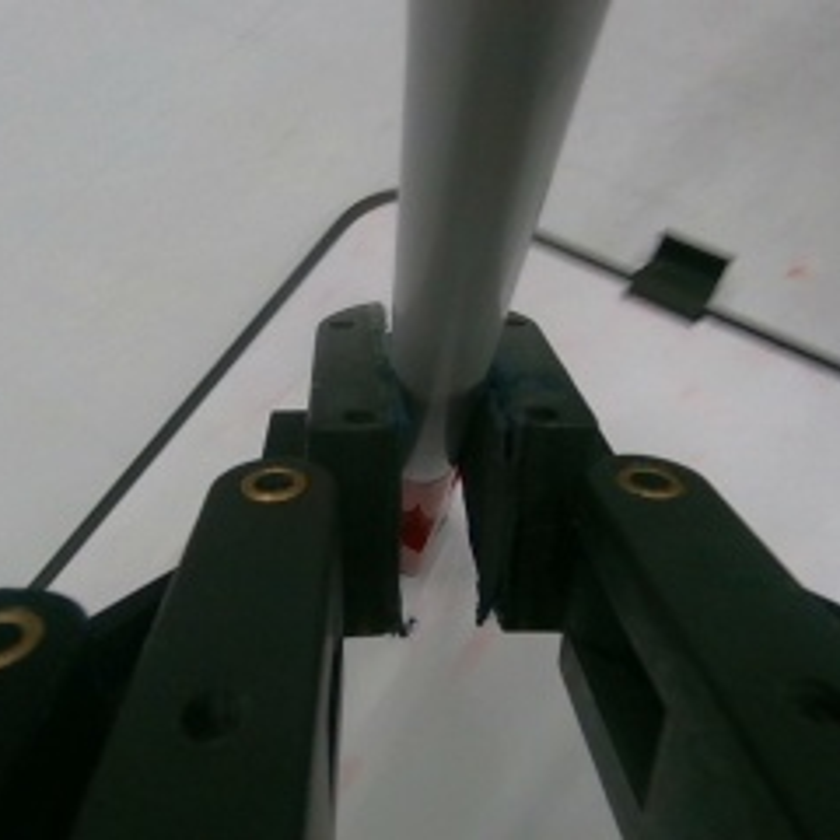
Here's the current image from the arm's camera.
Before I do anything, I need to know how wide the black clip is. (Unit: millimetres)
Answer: 15 millimeters
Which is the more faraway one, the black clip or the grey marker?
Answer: The black clip
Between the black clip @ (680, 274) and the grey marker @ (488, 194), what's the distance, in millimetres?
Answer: 114 millimeters
